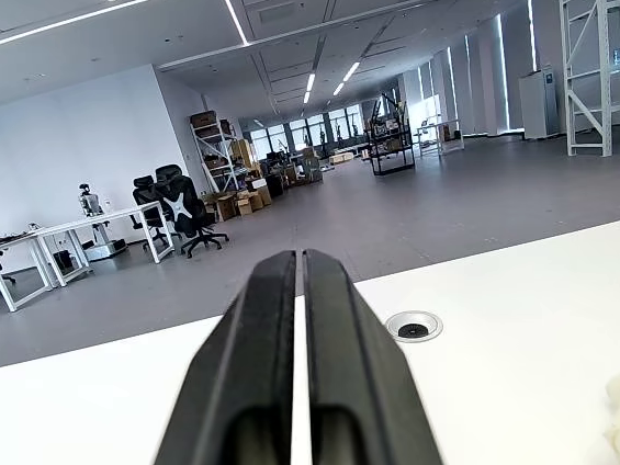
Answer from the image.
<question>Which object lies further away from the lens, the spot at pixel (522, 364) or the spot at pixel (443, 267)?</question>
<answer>spot at pixel (443, 267)</answer>
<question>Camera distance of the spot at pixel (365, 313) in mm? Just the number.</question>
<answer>68</answer>
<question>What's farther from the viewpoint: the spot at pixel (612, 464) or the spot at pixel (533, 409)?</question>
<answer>spot at pixel (533, 409)</answer>
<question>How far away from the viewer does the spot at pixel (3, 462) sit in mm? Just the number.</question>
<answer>328</answer>
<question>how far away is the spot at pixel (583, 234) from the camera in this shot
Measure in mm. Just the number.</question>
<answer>524</answer>
